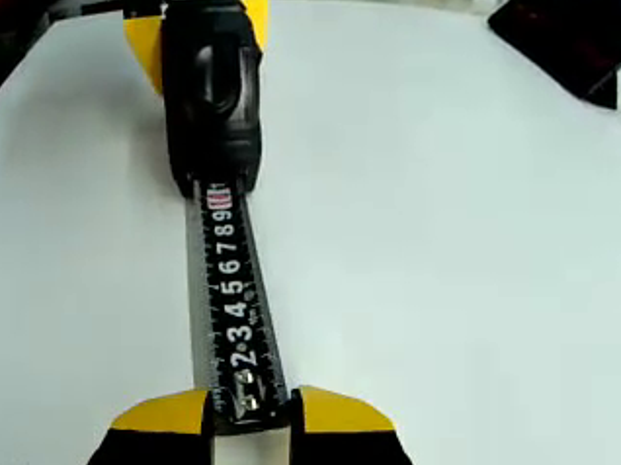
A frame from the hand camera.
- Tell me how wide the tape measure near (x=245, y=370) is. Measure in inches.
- Measured across, the tape measure near (x=245, y=370) comes to 0.8 inches.
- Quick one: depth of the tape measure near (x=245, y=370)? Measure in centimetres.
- The depth of the tape measure near (x=245, y=370) is 11.6 centimetres.
